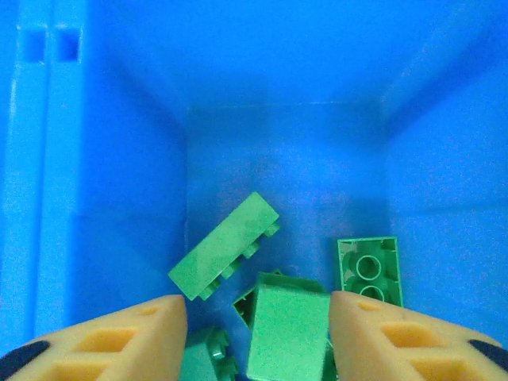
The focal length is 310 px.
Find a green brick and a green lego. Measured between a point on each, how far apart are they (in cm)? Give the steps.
Green brick: at (205, 363), depth ≈ 15.4 cm
Green lego: at (216, 255), depth ≈ 16.0 cm
Difference across the image ≈ 5.3 cm
Depth difference = 16.0 - 15.4 = 0.6 cm
Total distance = √(difference across the image² + depth difference²) = √(5.3² + 0.6²) = 5.3 cm
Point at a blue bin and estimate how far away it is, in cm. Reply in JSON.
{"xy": [359, 111], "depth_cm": 19.4}
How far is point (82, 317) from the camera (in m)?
0.09
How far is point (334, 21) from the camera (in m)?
0.12
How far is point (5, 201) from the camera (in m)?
0.09
